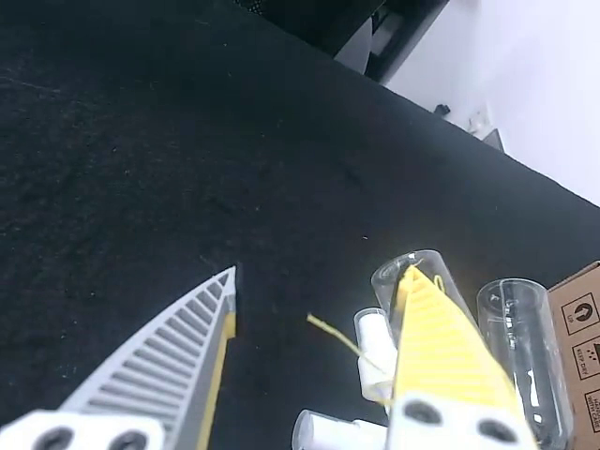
Can you estimate how far the spray tops @ column 375, row 342 is from pixel column 85, row 116?
7.5 inches
Can you estimate how far pixel column 381, row 149 is from pixel column 544, row 40?
53.8 inches
Can you estimate how far pixel column 265, row 220 is from pixel column 397, row 107?
8.4 inches
Can you estimate how far pixel column 496, row 278 is from pixel column 247, row 386?
8.1 inches
From the camera, how far is the spray tops @ column 375, row 342?
8.1 inches
